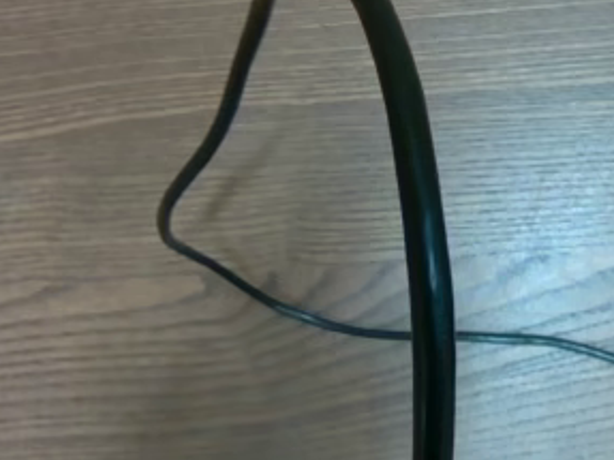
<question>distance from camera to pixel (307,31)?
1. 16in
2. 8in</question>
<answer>1</answer>
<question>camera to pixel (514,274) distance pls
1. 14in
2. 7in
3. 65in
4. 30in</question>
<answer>1</answer>
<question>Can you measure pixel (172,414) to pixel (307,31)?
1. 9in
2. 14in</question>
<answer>1</answer>
